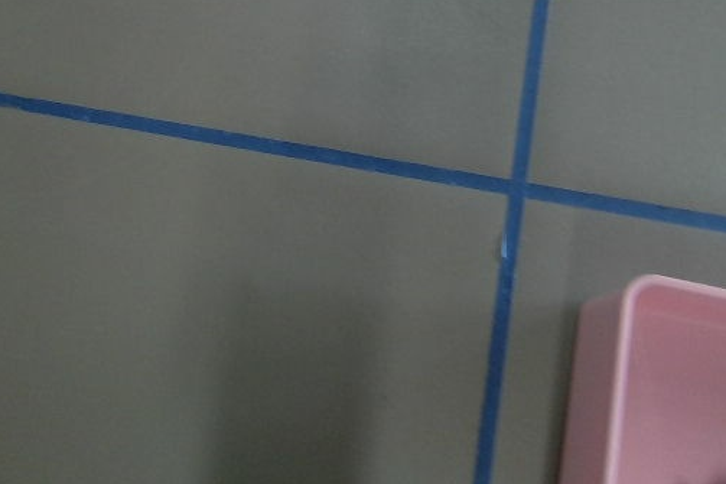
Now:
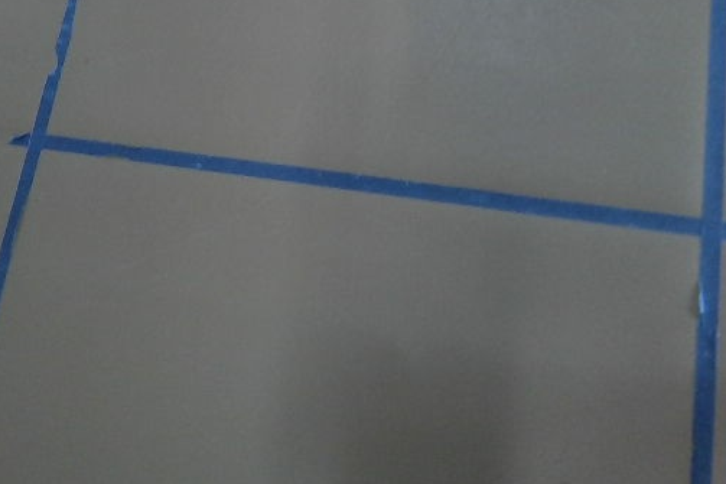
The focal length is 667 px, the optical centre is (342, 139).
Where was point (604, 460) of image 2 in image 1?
[416, 376]
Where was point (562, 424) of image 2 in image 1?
[385, 346]
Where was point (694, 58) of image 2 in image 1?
[517, 46]
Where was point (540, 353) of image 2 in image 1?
[372, 288]
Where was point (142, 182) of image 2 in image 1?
[32, 131]
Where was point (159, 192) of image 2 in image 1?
[48, 140]
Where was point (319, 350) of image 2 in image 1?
[185, 282]
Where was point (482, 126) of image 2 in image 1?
[338, 94]
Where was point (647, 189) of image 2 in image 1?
[469, 154]
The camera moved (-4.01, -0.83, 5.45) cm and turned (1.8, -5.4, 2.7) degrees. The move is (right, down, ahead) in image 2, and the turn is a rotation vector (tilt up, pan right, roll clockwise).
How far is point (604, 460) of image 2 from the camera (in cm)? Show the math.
In image 1: (416, 376)
Lens distortion: small
Corrected for the turn = (416, 376) rotated by (-1.8, 5.4, -2.7) degrees = (494, 399)
Parallax in x = 494 - 604 = -110 px
Pixels from centre = 494 - 342 = 152 px
Depth = (focal length * move right - pixels from centre * move ahead) / parallax = (667 * (-4.01) - 152 * 5.45) / (-110) = (-2674.67 - 828.4) / (-110) = -3503.07 / (-110) = 31.8 cm
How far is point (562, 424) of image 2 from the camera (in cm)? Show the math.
In image 1: (385, 346)
Lens distortion: small
Corrected for the turn = (385, 346) rotated by (-1.8, 5.4, -2.7) degrees = (460, 368)
Parallax in x = 460 - 562 = -102 px
Pixels from centre = 460 - 342 = 118 px
Depth = (focal length * move right - pixels from centre * move ahead) / parallax = (667 * (-4.01) - 118 * 5.45) / (-102) = (-2674.67 - 643.1) / (-102) = -3317.77 / (-102) = 32.5 cm
